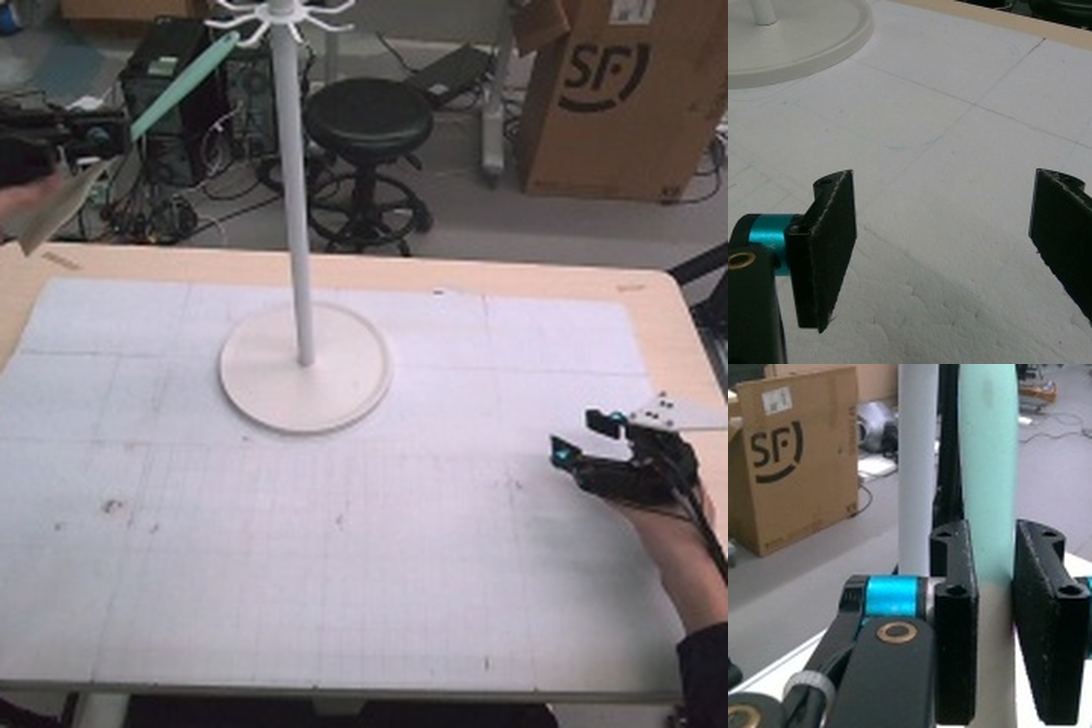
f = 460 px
I want to know how far the stand at pixel (918, 433) is from the camera.
Answer: 0.23 m
Estimate how far from the lens the spot at (1044, 499) is.
Answer: 2.39 m
i need the depth for the spot at (822, 394)
Answer: 1.72 m
How far does the camera sit from the spot at (840, 433)?
Answer: 1.87 m
Can you tell me whether the spot at (1089, 386) or the spot at (1027, 447) is closer to the camera?
Answer: the spot at (1027, 447)
If I'm looking through this camera, how far away is the spot at (824, 441)?
Answer: 1.83 m
